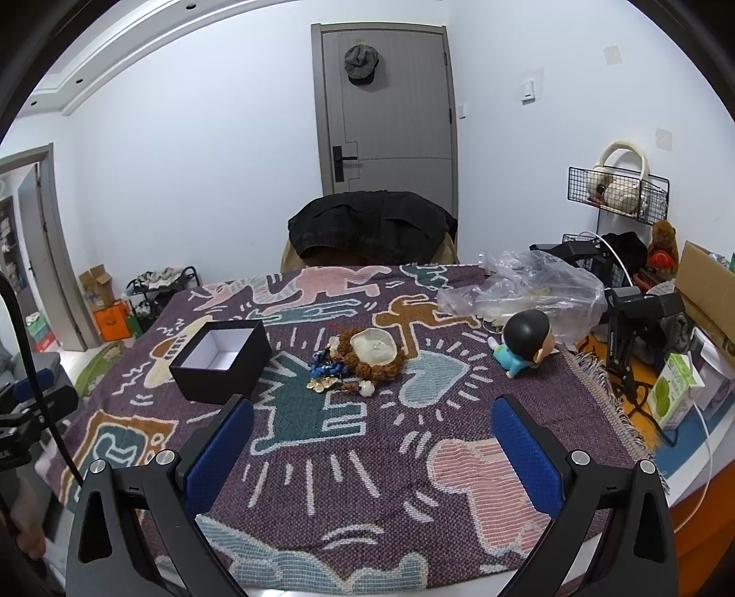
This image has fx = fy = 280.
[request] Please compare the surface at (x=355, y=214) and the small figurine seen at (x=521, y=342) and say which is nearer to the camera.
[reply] The small figurine seen at (x=521, y=342) is in front.
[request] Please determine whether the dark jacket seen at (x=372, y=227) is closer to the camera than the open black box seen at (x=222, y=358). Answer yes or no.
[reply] No.
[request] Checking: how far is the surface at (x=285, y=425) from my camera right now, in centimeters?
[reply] It's roughly 29 centimeters from the lens.
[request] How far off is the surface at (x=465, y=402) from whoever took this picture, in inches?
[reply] About 12 inches from the camera.
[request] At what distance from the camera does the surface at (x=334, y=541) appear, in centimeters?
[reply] Around 18 centimeters.
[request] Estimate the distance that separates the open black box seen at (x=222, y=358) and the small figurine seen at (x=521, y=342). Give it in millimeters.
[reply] Close to 421 millimeters.
